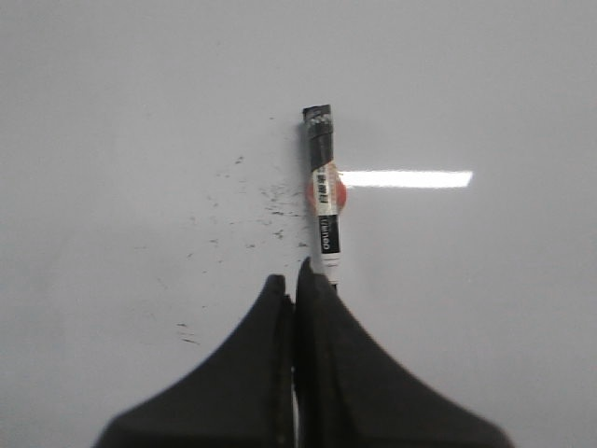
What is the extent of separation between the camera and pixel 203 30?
350mm

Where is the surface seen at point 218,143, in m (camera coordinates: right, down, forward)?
(-0.062, -0.047, 0.353)

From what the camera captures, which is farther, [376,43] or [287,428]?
[376,43]

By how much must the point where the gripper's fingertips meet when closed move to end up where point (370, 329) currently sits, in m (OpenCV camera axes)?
(0.055, 0.062, 0.238)

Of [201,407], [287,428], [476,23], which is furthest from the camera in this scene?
[476,23]

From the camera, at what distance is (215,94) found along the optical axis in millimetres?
352

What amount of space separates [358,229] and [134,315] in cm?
18.4

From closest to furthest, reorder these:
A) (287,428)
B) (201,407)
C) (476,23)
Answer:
(201,407) → (287,428) → (476,23)

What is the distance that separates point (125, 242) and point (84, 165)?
0.07 m

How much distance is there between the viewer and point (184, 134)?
13.87 inches

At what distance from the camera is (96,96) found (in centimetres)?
35.1

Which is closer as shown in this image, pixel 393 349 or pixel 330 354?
pixel 330 354

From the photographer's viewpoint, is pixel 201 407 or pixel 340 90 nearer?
pixel 201 407

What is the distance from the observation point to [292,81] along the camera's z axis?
352mm

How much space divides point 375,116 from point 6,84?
0.919ft

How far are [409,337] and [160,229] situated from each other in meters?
0.21

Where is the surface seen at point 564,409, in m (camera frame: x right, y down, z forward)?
(0.204, 0.157, 0.356)

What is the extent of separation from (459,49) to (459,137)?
0.07 metres

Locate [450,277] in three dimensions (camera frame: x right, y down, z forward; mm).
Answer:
(116, 56, 355)

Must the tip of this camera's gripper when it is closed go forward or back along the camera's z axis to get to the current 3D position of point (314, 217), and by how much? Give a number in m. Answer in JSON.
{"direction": "forward", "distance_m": 0.237}

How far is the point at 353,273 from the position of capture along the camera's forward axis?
0.35 meters

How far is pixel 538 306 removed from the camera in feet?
1.17

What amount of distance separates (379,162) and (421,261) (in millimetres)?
83

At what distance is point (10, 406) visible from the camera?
0.35 metres

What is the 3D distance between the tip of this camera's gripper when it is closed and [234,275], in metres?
0.24

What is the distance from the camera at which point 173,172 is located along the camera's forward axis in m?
0.35

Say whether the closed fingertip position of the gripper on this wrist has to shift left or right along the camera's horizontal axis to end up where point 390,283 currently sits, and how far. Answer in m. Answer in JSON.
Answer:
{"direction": "right", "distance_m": 0.071}
